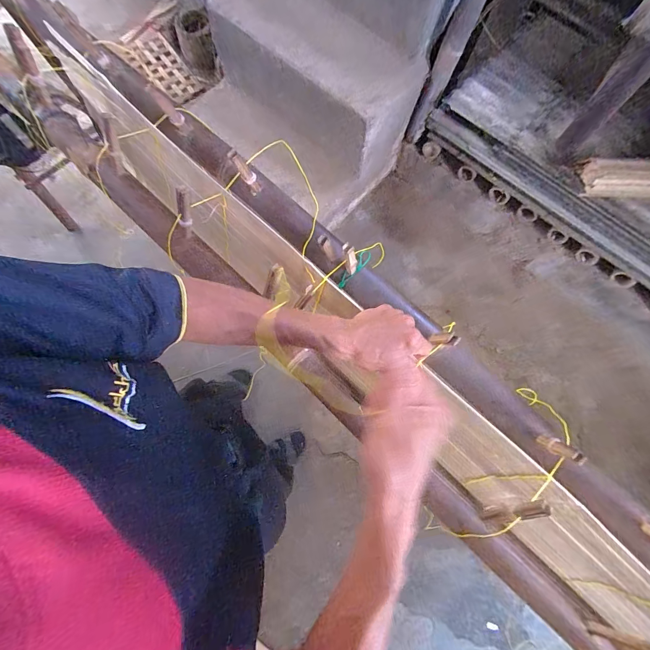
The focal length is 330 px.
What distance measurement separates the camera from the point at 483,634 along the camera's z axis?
105.2 cm

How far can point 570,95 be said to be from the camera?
104.9 cm

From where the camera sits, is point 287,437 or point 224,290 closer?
point 224,290

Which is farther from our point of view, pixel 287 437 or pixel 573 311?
pixel 573 311

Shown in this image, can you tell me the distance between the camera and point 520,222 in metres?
1.252

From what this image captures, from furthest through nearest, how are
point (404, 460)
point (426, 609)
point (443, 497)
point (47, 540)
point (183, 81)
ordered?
point (183, 81) > point (426, 609) > point (443, 497) > point (404, 460) > point (47, 540)

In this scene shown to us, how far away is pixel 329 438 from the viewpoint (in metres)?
1.204

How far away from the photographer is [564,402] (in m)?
1.278

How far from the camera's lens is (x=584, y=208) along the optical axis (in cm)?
106.6

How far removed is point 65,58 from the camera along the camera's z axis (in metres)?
0.500

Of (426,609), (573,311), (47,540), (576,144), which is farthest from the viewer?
(573,311)

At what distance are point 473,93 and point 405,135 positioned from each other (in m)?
0.276

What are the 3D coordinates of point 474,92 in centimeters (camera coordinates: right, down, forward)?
(50.5, -78.3, 110.0)

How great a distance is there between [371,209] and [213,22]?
37.06 inches

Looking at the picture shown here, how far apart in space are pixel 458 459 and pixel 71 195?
5.803ft

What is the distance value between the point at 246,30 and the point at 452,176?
89.6 cm

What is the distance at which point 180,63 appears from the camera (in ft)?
4.978

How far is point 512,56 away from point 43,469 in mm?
1617

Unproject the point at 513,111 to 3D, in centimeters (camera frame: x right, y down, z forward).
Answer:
(63.3, -71.8, 109.8)

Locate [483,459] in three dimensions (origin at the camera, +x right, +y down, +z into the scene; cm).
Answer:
(21.0, 17.9, 43.4)

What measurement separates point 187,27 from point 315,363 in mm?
1868

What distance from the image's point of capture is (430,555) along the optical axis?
1.105 m

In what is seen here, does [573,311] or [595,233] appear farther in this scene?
[573,311]
